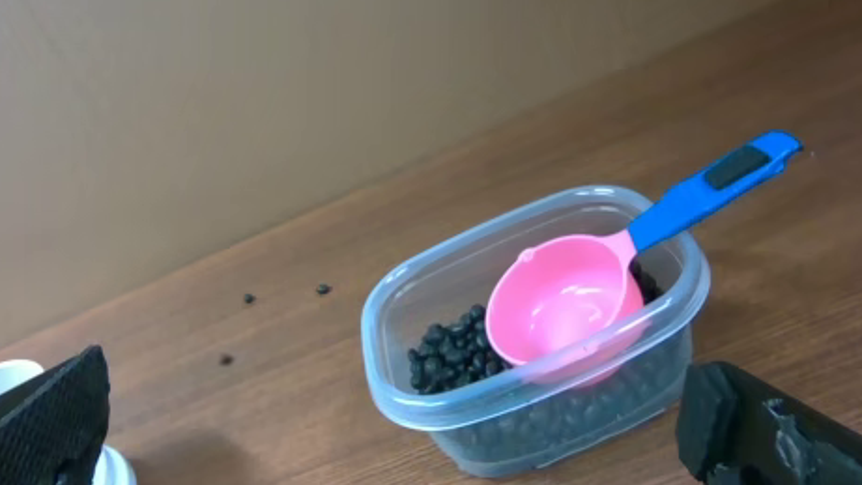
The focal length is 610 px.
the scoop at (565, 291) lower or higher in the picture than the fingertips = higher
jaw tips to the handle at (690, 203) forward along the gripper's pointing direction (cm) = 15.8
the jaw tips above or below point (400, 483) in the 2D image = above
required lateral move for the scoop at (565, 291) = right
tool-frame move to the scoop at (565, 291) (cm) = 7.9 to the right, 11.1 down and 17.7 forward
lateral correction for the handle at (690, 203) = right
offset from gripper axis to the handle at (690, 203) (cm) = 12.2 to the right and 5.1 down
